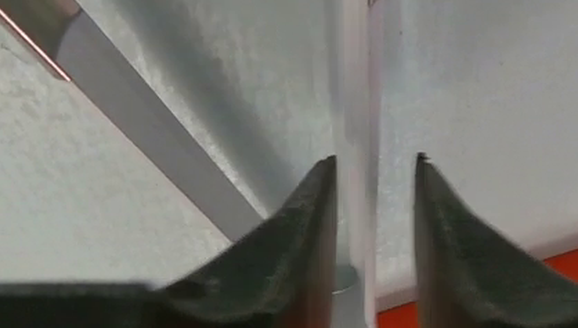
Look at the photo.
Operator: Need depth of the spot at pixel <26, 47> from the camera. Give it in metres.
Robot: 0.134 m or so.
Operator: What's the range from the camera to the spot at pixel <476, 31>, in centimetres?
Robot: Approximately 14.0 cm.
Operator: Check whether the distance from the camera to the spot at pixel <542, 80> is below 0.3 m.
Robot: yep
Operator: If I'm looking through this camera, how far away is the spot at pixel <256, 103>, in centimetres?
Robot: 15.3 cm from the camera.
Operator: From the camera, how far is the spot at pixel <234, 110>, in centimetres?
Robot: Depth: 15.4 cm.
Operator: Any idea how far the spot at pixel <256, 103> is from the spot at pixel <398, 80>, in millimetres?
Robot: Looks like 37 mm.
